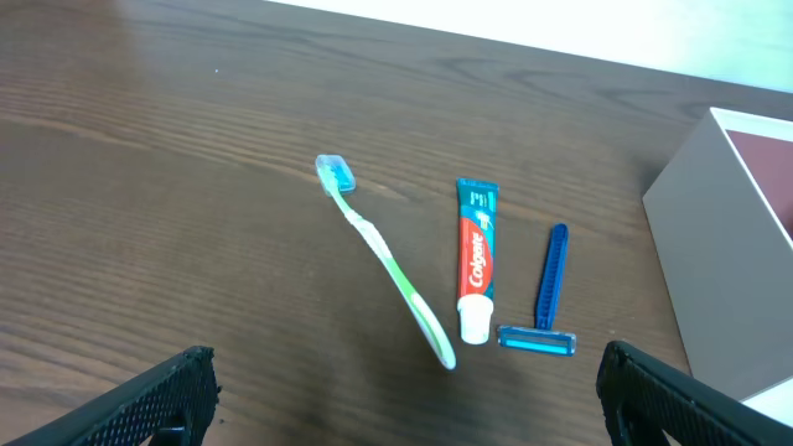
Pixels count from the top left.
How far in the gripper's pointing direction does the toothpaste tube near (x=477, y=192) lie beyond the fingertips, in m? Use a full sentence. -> The forward distance from the fingertips along the tool axis to the toothpaste tube is 0.226 metres.
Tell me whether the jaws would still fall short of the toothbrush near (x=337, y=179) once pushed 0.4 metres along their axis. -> No
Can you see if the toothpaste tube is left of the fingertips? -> No
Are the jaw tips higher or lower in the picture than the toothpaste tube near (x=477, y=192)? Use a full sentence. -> The jaw tips are lower in the picture.
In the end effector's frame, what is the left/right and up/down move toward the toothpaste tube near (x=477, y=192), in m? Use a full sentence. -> The alignment correction needed for the toothpaste tube near (x=477, y=192) in the gripper's frame is 0.062 metres to the right and 0.046 metres down.
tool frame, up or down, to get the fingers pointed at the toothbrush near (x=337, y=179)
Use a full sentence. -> In the gripper's frame, the vertical direction toward the toothbrush near (x=337, y=179) is down.
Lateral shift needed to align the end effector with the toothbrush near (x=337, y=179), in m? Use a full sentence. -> The lateral shift required before the jaws line up with the toothbrush near (x=337, y=179) is 0.048 metres to the left.
